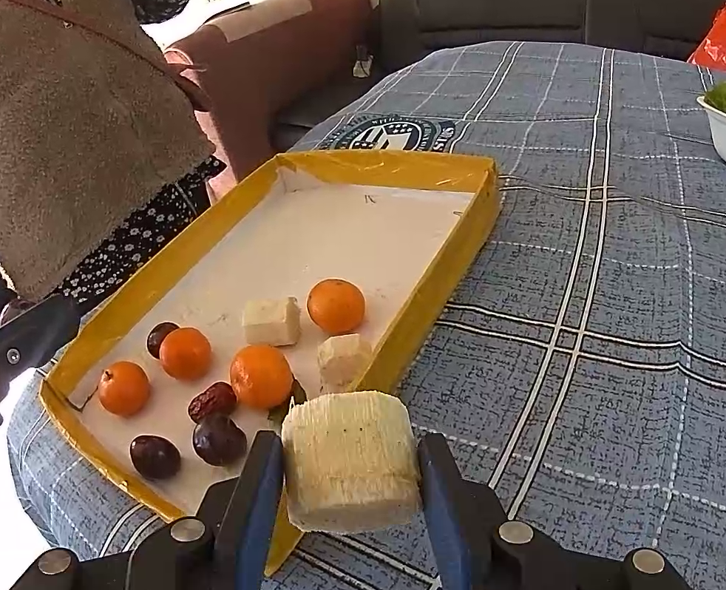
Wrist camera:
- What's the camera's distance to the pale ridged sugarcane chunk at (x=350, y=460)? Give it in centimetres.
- Somewhere near 10.2 cm.
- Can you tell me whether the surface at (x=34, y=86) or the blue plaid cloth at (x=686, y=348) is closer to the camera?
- The blue plaid cloth at (x=686, y=348), I think.
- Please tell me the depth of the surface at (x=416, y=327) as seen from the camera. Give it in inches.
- 9.5 in.
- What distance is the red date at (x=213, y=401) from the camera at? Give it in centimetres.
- 24.6 cm, roughly.
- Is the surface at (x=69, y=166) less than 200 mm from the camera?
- No.
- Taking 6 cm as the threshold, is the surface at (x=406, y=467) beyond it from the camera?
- Yes.
